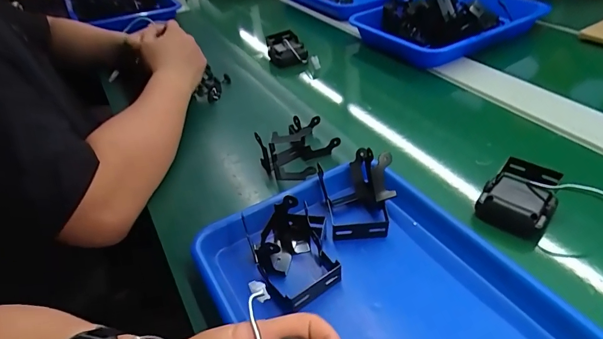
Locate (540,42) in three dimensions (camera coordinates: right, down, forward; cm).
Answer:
(69.0, -36.6, 110.1)

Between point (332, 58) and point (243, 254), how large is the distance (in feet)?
3.33

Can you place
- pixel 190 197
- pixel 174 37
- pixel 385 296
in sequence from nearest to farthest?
pixel 385 296
pixel 190 197
pixel 174 37

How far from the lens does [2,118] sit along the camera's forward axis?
421 millimetres

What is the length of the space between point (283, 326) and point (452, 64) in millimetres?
637

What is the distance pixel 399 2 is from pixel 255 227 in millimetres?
589

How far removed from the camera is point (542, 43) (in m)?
1.11

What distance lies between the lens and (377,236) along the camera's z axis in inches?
16.27

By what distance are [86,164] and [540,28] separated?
874mm

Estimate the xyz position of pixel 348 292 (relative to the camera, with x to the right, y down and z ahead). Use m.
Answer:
(0.046, 0.121, 0.376)

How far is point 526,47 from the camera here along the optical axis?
0.81 m

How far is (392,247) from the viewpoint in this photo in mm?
411

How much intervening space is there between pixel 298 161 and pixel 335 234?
15.4 cm

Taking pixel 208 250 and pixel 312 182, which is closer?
pixel 208 250

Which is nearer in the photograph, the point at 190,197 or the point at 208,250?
the point at 208,250

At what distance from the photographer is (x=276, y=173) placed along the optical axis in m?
0.52

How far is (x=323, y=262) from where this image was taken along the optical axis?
15.42 inches

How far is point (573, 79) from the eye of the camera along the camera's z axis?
1210 millimetres

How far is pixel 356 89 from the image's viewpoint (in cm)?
145.5

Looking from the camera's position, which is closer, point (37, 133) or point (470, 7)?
point (37, 133)

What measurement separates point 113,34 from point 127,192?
557mm

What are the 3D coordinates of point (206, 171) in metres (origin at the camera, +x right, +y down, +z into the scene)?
(-0.137, 0.003, 0.550)

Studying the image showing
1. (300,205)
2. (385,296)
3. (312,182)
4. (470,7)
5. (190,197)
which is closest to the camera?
(385,296)
